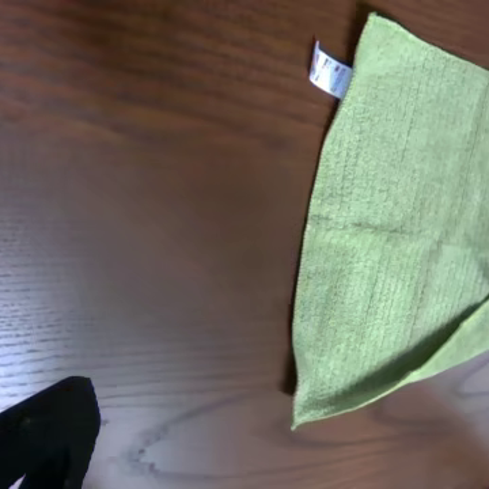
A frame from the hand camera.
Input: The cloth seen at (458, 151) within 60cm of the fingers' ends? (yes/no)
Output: Yes.
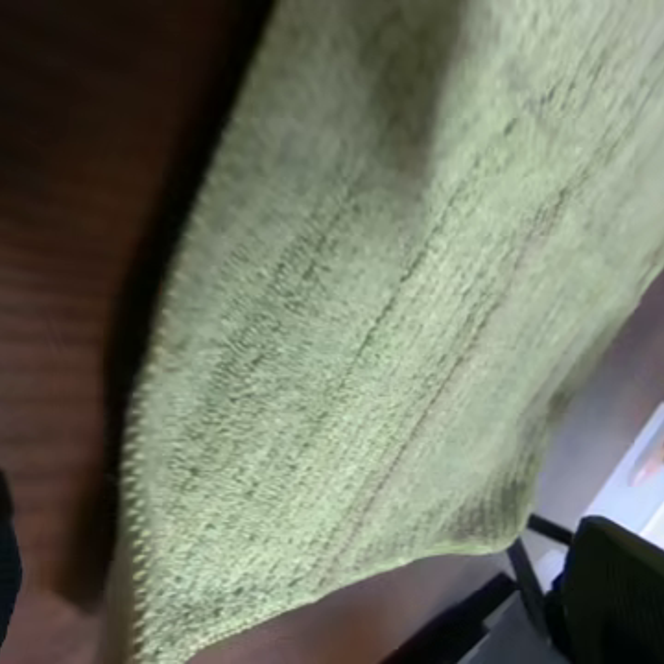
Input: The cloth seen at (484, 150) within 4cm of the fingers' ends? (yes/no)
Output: No.
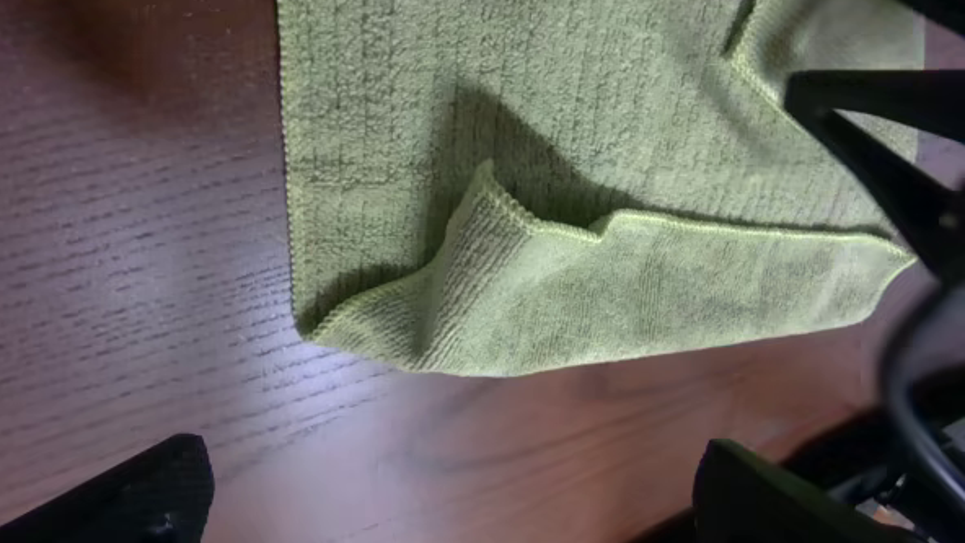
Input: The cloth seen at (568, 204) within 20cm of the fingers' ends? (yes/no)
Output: Yes.
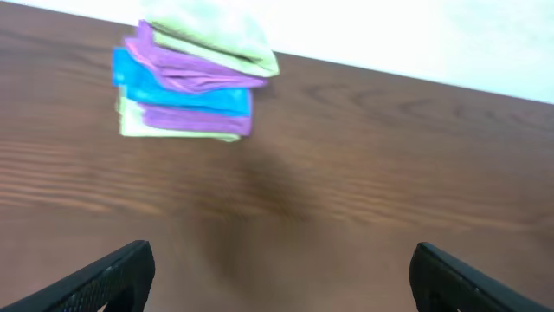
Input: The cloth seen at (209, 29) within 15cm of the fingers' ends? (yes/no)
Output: No.
